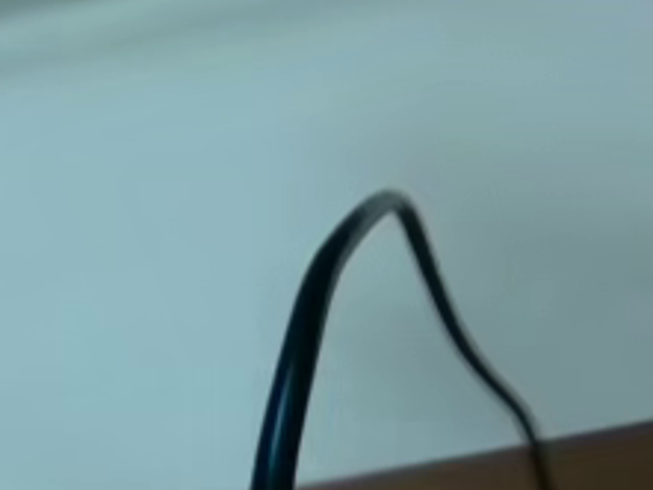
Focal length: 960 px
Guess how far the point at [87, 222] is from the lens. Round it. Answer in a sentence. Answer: The photo places the point at [87, 222] at a depth of 48 centimeters.
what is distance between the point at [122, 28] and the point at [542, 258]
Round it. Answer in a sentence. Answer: distance from the point at [122, 28] to the point at [542, 258] is roughly 26 centimeters
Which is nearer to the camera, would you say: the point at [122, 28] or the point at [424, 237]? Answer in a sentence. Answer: Between the point at [122, 28] and the point at [424, 237], the one closer to the camera is the point at [122, 28].
